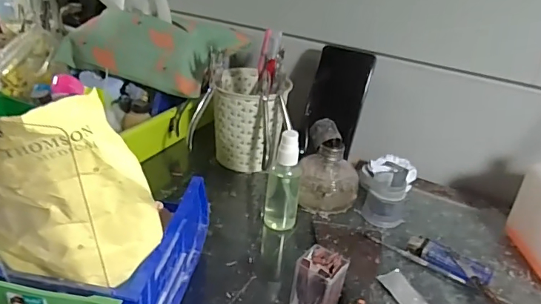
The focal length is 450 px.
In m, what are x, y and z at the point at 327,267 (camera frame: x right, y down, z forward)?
(0.046, 0.094, 0.364)

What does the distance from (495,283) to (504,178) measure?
0.589 feet

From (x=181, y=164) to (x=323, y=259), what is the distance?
0.34 meters

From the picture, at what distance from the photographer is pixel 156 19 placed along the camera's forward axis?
1.934 ft

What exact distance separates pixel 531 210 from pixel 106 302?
1.330ft

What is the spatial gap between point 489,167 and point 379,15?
1.361ft

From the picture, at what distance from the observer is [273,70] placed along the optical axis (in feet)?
1.72

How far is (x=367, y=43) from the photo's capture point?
90.3cm

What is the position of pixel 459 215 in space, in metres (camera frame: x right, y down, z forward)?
(0.223, 0.075, 0.536)

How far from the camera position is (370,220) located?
0.51 m

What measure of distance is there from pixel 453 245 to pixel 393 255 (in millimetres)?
77

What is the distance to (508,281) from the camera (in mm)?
443

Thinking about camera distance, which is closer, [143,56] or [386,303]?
[386,303]

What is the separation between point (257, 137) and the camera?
1.822 ft

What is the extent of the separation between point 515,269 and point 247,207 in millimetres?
315

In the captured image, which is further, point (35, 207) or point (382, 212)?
point (382, 212)

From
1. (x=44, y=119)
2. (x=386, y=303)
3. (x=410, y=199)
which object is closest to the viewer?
(x=44, y=119)

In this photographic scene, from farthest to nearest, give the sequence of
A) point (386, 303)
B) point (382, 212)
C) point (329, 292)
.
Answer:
point (382, 212), point (386, 303), point (329, 292)

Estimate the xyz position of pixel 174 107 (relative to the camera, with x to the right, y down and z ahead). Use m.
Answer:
(-0.127, -0.058, 0.590)

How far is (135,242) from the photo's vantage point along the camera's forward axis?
0.909 ft

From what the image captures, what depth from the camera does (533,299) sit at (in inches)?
16.71

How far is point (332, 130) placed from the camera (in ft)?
1.68

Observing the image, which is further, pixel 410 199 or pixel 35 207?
pixel 410 199
